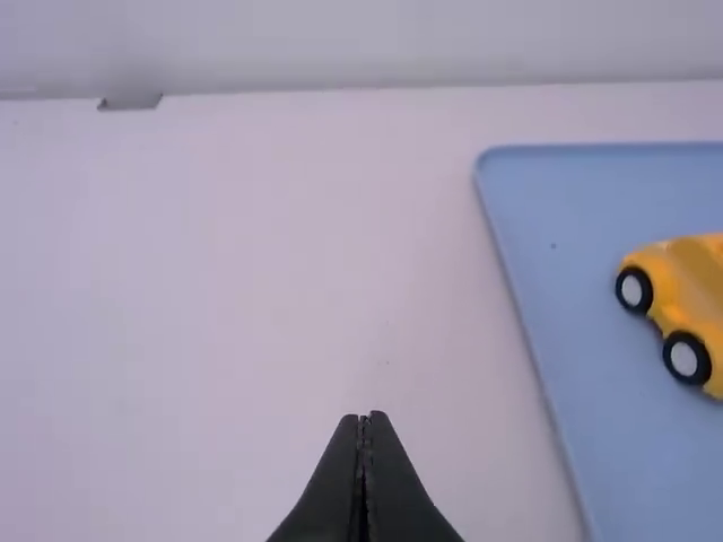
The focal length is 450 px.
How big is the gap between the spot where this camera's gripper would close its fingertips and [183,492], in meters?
0.156

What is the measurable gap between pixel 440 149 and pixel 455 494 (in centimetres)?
30.0

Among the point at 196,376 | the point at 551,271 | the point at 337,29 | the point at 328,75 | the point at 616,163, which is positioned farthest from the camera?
the point at 328,75

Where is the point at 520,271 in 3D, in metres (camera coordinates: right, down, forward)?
(0.107, -0.003, 0.300)

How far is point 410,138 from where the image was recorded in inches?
16.67

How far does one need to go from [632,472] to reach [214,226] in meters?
0.305

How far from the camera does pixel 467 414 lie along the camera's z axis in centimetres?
23.1

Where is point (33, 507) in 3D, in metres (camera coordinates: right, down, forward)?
(-0.153, 0.108, 0.204)

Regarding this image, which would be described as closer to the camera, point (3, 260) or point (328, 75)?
point (3, 260)

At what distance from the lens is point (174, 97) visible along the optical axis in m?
0.492

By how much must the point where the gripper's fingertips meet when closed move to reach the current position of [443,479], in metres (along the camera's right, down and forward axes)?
(0.037, 0.062, 0.114)

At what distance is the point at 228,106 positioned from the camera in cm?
47.5

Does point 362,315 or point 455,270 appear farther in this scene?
point 455,270

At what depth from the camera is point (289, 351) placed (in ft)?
0.854

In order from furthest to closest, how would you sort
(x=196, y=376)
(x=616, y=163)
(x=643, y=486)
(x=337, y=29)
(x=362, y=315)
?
1. (x=337, y=29)
2. (x=616, y=163)
3. (x=362, y=315)
4. (x=196, y=376)
5. (x=643, y=486)

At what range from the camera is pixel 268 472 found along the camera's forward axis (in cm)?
21.3

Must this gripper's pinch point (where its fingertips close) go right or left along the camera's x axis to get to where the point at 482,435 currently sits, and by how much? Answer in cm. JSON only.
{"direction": "right", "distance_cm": 6.0}

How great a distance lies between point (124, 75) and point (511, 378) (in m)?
0.520

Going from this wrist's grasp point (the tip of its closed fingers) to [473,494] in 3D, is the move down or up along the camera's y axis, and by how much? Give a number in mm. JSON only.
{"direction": "down", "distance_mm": 66}

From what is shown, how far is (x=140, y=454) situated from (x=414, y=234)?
0.221 meters

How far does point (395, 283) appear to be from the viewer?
11.63 inches

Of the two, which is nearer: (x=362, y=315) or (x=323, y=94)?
(x=362, y=315)

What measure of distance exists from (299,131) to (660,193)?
1.059 ft

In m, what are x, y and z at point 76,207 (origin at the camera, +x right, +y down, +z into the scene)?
(-0.234, -0.056, 0.358)

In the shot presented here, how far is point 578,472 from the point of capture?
206 millimetres

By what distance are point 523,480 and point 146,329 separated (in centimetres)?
22.9

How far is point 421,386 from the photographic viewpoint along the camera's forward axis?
0.243 m
